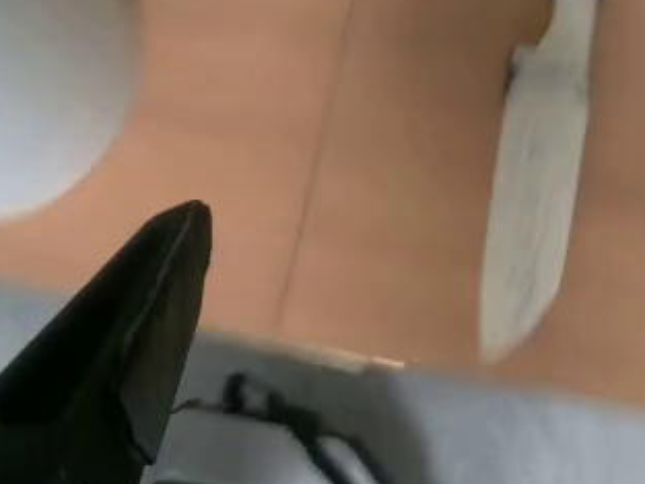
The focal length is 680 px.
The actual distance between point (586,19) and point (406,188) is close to 133mm.
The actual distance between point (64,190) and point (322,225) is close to 152mm.
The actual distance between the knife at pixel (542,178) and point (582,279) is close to 56mm.
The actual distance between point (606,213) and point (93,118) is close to 283mm.
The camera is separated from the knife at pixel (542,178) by 337mm.
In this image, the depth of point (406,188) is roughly 367mm.
